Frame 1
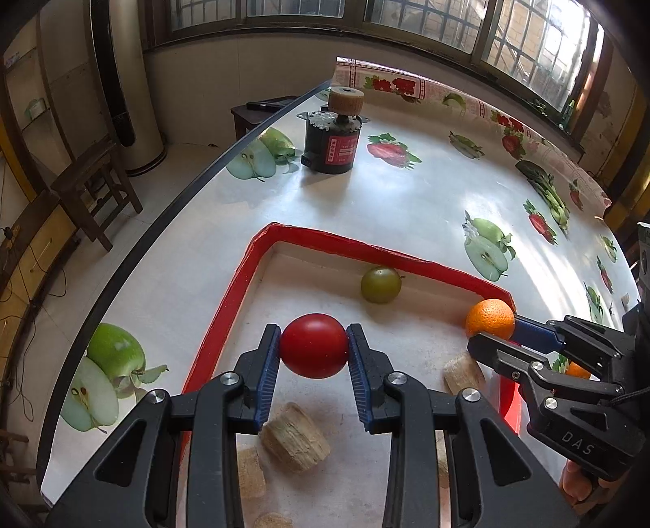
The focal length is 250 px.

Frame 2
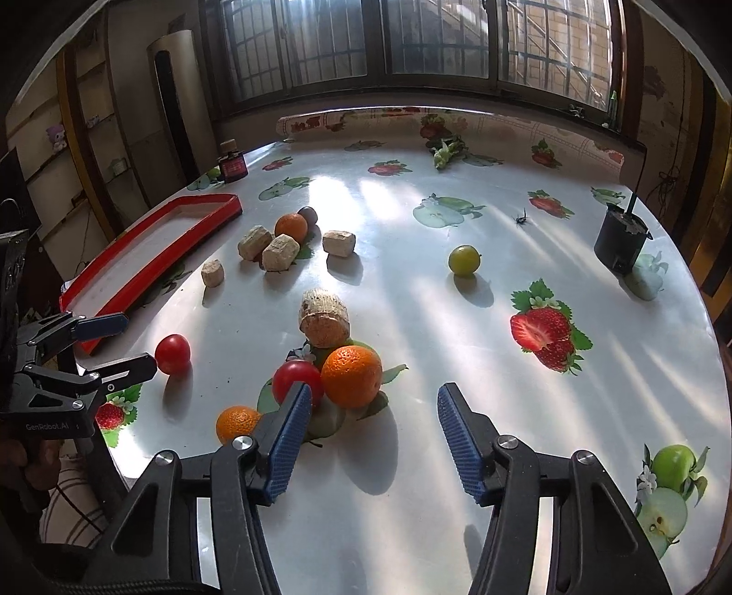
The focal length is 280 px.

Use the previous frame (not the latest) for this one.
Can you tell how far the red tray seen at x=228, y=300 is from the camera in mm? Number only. 137
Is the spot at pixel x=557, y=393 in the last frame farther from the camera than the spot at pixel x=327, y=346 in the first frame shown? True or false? True.
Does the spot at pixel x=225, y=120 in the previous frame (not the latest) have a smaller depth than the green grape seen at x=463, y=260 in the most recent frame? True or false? False.
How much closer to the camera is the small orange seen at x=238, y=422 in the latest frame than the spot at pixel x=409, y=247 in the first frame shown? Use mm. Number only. 81
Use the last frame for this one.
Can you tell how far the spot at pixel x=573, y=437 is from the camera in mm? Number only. 132
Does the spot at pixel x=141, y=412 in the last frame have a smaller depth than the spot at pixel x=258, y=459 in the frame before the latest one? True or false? False.
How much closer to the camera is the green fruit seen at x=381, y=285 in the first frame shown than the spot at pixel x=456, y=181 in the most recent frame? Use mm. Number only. 220
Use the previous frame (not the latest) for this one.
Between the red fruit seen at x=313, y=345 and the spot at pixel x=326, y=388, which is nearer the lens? red fruit seen at x=313, y=345
